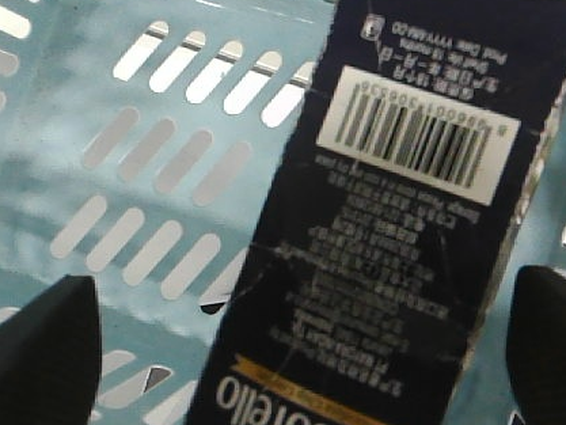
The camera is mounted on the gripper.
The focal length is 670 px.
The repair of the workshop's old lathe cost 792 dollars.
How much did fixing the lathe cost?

792 dollars

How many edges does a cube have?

12 edges

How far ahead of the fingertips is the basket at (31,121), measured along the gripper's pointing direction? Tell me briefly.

The basket at (31,121): 0.196 meters.

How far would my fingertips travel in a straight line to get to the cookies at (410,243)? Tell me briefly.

Around 0.025 meters to the cookies at (410,243).

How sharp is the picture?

It's rather soft and grainy, so the small print is hard to read.

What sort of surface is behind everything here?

Pale blue plastic with slots

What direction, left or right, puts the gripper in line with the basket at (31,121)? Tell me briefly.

The basket at (31,121)? left.

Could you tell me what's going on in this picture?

A dark package with a barcode and rows of small printed text, appearing upside down, lies against a light blue slotted plastic surface. Two dark, blurry shapes, probably gripper fingers, reach in from the left and right edges.

